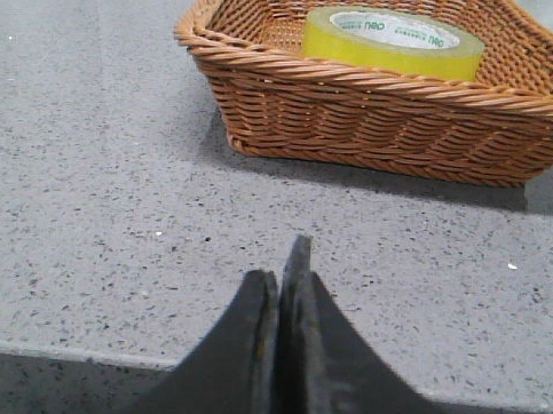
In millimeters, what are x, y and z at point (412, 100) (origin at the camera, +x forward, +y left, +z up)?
(262, -64, 51)

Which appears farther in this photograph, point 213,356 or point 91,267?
point 91,267

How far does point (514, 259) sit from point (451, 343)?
0.075 m

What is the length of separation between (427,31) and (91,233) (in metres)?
0.259

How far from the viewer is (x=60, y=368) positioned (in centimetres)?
18.6

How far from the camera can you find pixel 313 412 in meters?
0.070

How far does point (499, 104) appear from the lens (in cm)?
25.6

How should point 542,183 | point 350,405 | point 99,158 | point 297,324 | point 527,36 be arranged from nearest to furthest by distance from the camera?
point 350,405 → point 297,324 → point 99,158 → point 542,183 → point 527,36

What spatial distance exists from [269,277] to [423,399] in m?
0.052

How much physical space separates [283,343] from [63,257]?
14.3 cm

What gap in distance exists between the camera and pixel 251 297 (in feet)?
0.350

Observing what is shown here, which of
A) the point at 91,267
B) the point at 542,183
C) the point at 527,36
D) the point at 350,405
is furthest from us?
the point at 527,36

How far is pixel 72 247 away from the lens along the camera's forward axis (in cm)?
22.8

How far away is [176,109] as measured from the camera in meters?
0.357

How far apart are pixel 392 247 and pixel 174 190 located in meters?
0.107

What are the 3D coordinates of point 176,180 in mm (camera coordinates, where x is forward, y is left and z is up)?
(282, 50, 14)

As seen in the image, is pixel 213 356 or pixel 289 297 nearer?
pixel 213 356

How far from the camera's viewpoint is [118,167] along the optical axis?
28.5 cm

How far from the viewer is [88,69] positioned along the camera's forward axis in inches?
15.54

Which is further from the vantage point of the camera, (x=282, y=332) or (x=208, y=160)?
(x=208, y=160)

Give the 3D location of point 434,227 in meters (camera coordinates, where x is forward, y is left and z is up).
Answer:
(0.276, -0.078, -0.010)

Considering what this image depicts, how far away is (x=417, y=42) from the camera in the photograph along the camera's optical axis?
37.9 centimetres

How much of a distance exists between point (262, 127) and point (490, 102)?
11.3cm
